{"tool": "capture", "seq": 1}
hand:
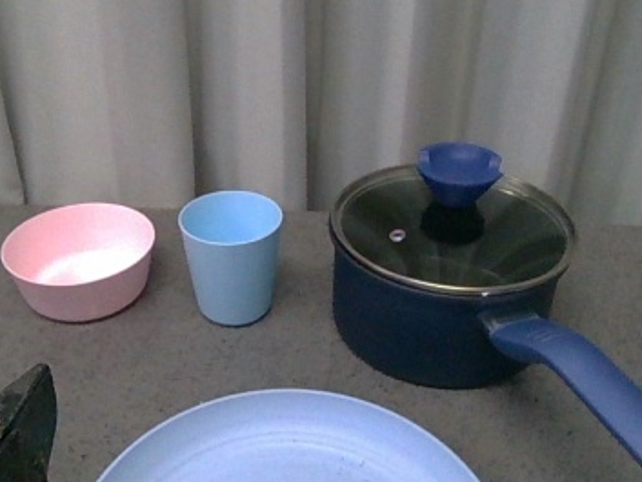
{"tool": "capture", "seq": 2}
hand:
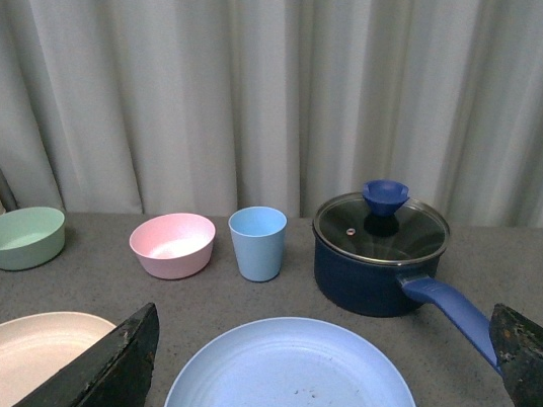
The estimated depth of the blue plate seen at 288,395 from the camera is 38.9 cm.
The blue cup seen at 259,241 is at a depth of 51.4 cm.
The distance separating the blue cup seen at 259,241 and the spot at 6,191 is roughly 49.5 cm.
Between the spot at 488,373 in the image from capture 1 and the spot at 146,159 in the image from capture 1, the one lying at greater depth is the spot at 146,159 in the image from capture 1.
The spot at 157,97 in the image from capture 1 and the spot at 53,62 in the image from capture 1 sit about 9.7 cm from each other.
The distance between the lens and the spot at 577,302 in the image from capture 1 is 61.4 cm.
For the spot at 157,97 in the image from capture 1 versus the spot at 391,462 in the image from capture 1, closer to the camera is the spot at 391,462 in the image from capture 1.
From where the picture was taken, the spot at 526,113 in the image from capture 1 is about 69.4 cm away.
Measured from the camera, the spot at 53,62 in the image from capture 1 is 63.3 cm away.
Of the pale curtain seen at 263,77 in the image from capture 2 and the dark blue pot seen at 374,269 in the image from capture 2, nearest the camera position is the dark blue pot.
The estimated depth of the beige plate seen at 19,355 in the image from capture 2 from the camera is 43.5 cm.
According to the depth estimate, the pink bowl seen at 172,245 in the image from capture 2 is 62.5 cm from the camera.
